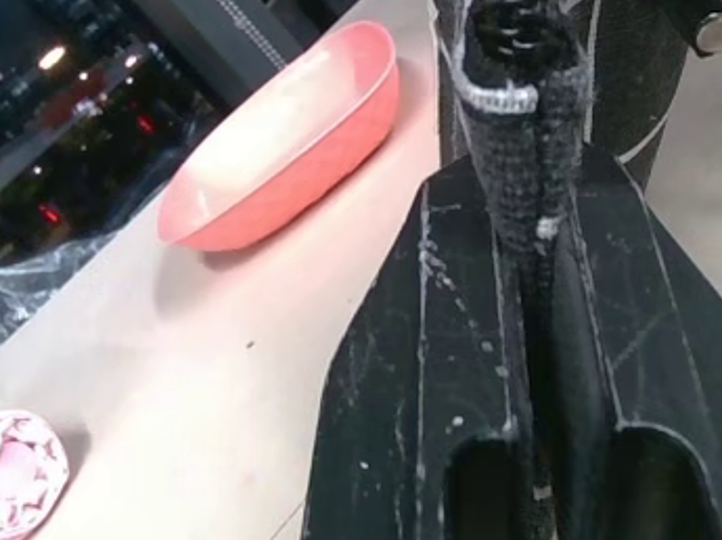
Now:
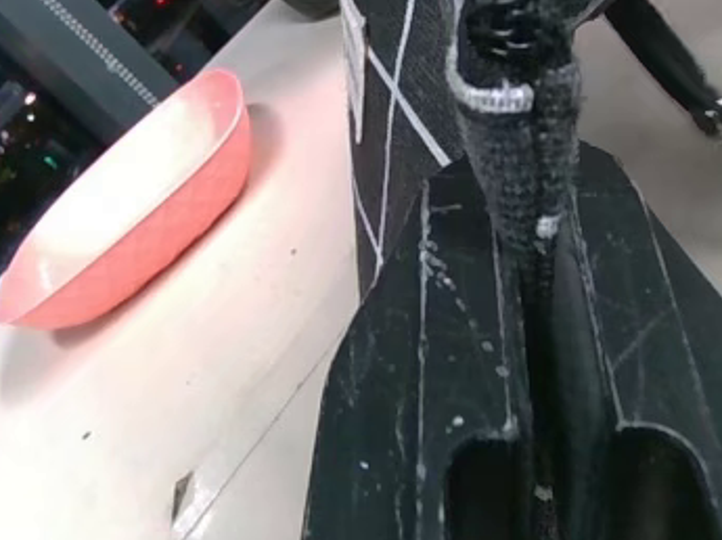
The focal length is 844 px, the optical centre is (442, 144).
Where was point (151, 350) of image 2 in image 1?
[312, 271]
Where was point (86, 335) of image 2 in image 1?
[238, 261]
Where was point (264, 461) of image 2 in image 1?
hidden
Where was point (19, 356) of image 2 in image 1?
[172, 278]
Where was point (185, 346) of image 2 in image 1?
[348, 267]
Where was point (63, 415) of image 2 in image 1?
[228, 326]
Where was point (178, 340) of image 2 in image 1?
[340, 261]
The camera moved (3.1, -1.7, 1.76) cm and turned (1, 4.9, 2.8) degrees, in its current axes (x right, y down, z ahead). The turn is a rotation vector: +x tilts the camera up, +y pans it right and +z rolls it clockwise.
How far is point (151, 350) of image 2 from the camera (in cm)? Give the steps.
Match in image 1: (312, 271)
Lens distortion: small
Without the rotation = (312, 271) rotated by (-1, -4.9, -2.8) degrees = (243, 296)
Shift in x = 243 - 151 = 92 px
Pixels from centre = 243 - 442 = -199 px
Depth = (focal length · move right - pixels from centre · move ahead) / shift = (844 · 3.1 - (-199) · 1.76) / 92 = (2616.4 - (-350.24)) / 92 = 2966.64 / 92 = 32.2 cm
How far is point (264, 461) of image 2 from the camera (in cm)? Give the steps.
Match in image 1: hidden, so can't triangulate
Depth by eye ≈ 21.4 cm
